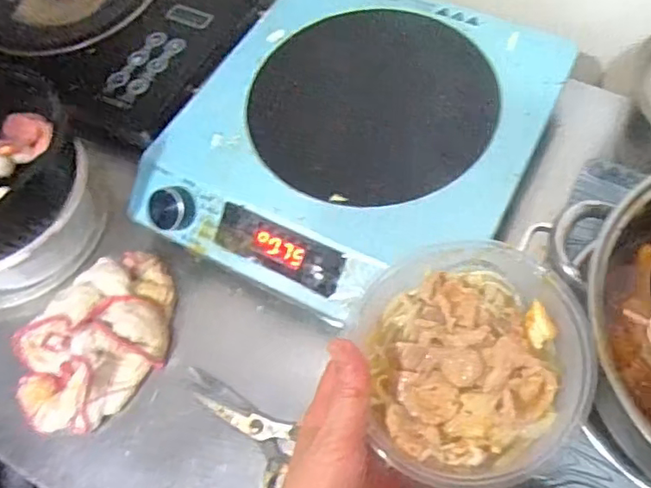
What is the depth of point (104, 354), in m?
0.495
